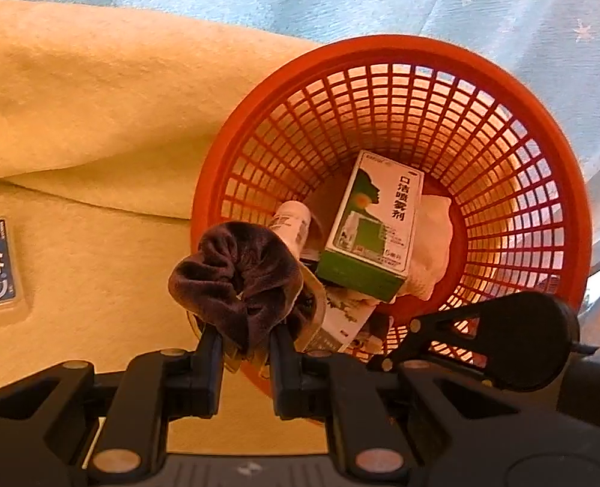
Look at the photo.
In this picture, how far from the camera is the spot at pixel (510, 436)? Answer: Somewhere near 0.066 m.
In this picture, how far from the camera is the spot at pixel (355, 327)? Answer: Somewhere near 0.270 m.
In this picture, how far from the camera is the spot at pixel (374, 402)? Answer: Somewhere near 0.081 m.
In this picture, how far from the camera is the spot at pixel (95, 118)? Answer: Somewhere near 0.273 m.
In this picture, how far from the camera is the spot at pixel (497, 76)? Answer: Somewhere near 0.194 m.
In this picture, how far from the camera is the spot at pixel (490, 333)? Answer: Somewhere near 0.186 m.
